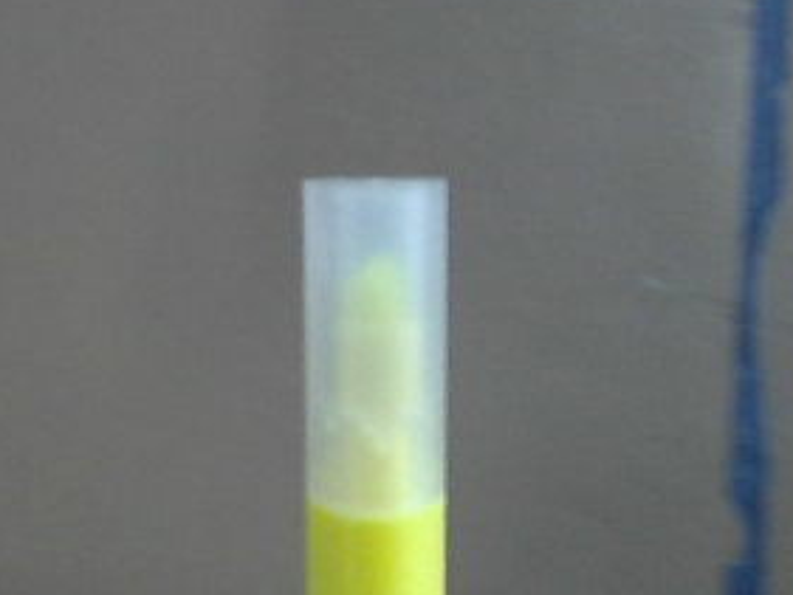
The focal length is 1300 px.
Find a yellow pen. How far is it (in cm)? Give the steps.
Location: (376, 235)
Opposite edges: (309, 566), (444, 566)
Size in the image = 444 − 309 = 135 px
Actual size ≈ 1.4 cm
Depth = focal length × actual size / size in the image = 1300 × 1.4 / 135 = 13.5 cm
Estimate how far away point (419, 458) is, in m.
0.136
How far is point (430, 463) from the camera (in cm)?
14.8
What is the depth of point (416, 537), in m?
0.134
